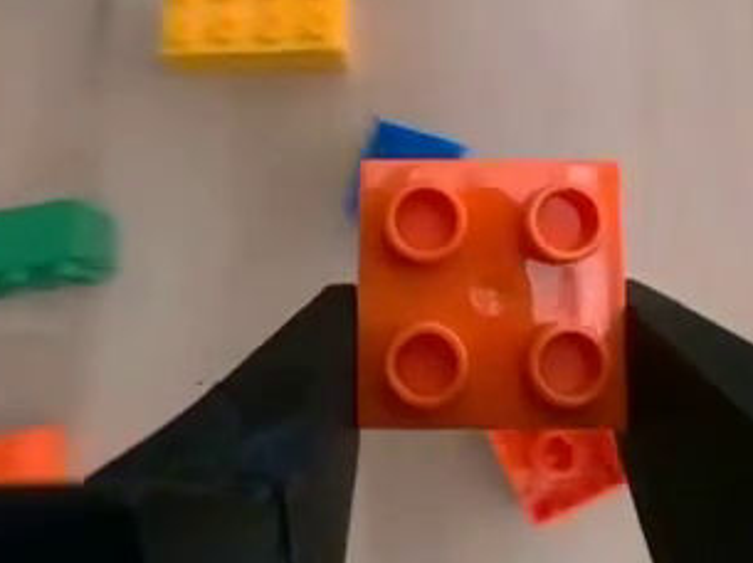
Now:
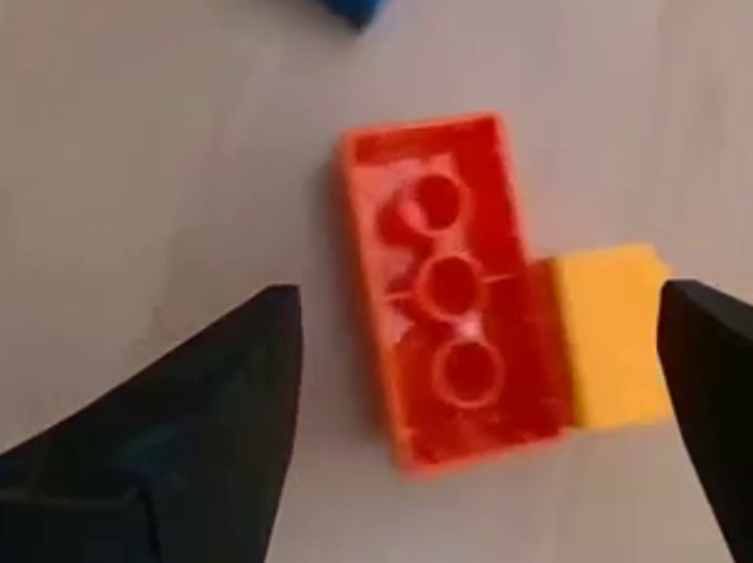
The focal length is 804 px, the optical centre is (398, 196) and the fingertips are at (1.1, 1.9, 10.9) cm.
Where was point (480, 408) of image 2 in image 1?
[567, 477]
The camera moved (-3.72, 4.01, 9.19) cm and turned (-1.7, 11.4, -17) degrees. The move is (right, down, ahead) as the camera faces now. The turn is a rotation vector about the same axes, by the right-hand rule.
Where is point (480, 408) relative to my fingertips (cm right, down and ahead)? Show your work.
Same point in image 1: (567, 477)
Lens distortion: small
With the camera's turn undone = (567, 477) rotated by (1.7, -11.4, 17) degrees = (322, 461)
Disparity in x = 322 - 480 = -158 px
Pixels from centre = 322 - 398 = -76 px
Depth = (focal length × move right - pixels from centre × move ahead) / disparity = (804 × (-3.72) - (-76) × 9.19) / (-158) = (-2990.88 - (-698.44)) / (-158) = -2292.44 / (-158) = 14.5 cm
Right of the camera = (x - centre x) × depth / focal length = (480 - 398) × 14.5 / 804 = 1.5 cm
Down from the camera = (y - centre y) × depth / focal length = (408 - 196) × 14.5 / 804 = 3.8 cm
From the fingertips = (right, down, depth) - fingertips = (1.5, 3.8, 14.5) - (1.1, 1.9, 10.9) = (0.4, 1.9, 3.6) cm
Is that point where the fingertips would close? no
